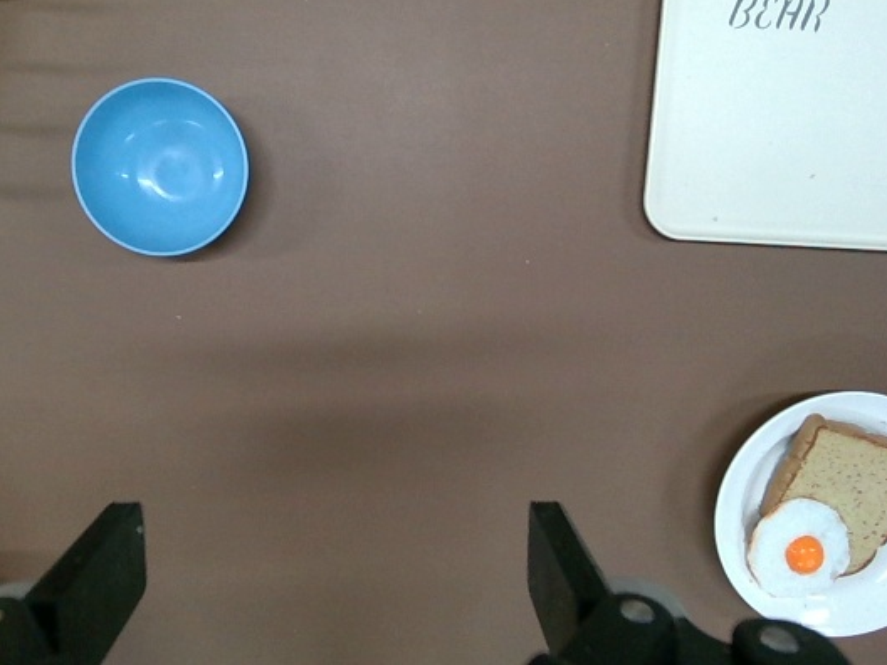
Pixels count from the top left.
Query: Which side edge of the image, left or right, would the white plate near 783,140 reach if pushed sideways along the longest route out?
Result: left
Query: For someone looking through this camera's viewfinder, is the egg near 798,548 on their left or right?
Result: right
